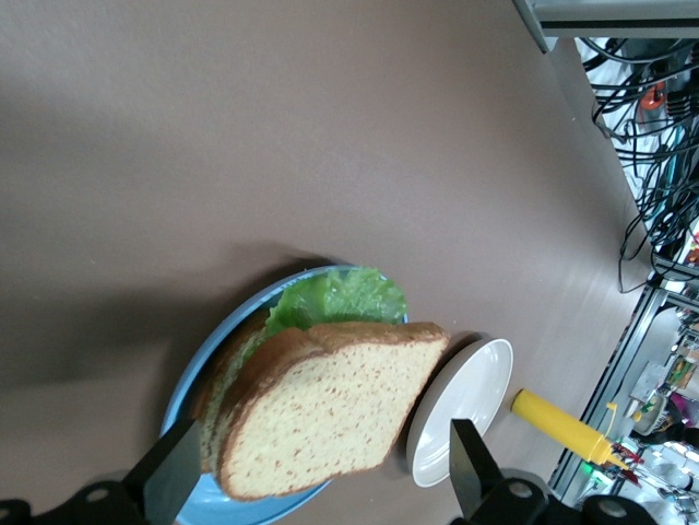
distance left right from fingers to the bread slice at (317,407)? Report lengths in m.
left by 0.009 m

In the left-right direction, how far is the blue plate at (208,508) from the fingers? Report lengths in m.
left by 0.083 m

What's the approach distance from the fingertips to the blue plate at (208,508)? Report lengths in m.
0.096 m

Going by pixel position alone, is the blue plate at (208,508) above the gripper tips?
no

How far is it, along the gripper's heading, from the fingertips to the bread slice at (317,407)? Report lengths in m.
0.060 m

